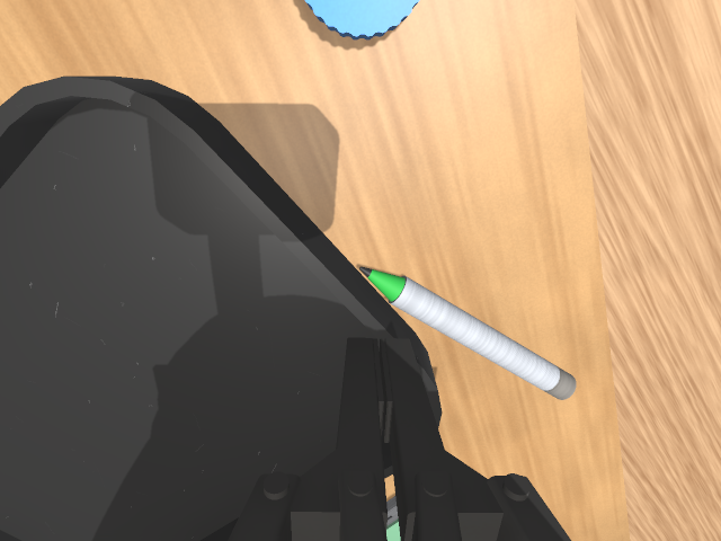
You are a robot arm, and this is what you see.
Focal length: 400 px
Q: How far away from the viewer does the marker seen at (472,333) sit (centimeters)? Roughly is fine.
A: 15 cm
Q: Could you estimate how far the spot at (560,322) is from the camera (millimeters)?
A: 157 mm
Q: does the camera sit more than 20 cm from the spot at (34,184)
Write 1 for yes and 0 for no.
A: 0
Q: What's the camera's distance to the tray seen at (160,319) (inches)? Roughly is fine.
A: 6 in
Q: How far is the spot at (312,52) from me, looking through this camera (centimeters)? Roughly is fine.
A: 12 cm
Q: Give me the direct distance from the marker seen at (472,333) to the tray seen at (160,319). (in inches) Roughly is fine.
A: 5 in
